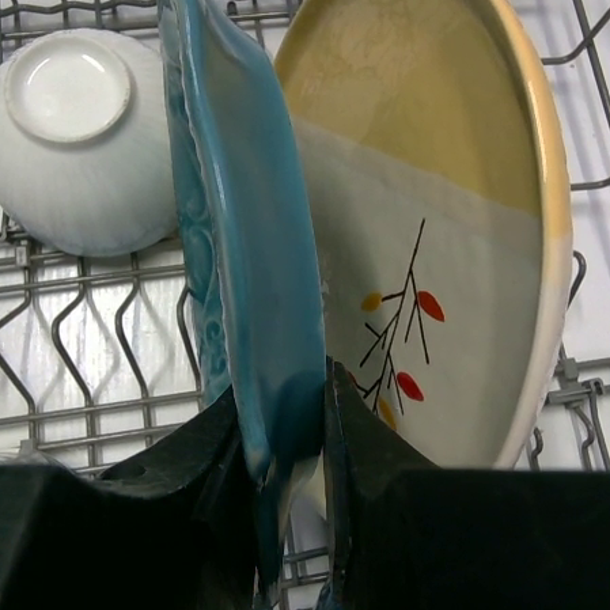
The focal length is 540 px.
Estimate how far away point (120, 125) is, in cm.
23.8
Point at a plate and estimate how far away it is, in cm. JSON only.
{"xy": [420, 99], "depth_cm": 15.4}
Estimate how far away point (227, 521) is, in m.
0.07
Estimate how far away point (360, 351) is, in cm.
19.2
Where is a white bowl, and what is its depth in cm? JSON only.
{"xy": [69, 122], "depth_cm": 23.4}
